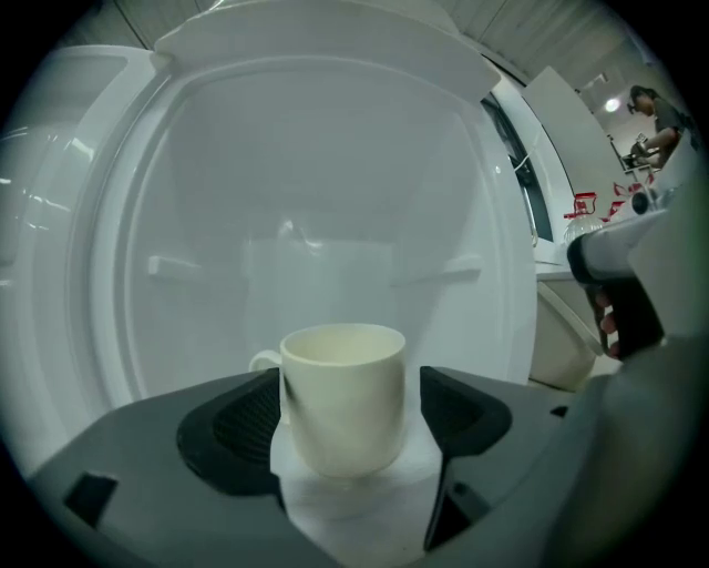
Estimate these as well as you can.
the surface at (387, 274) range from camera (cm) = 24
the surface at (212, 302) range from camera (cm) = 18
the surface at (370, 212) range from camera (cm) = 22
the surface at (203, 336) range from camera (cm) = 18
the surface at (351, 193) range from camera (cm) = 20
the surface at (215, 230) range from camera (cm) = 18
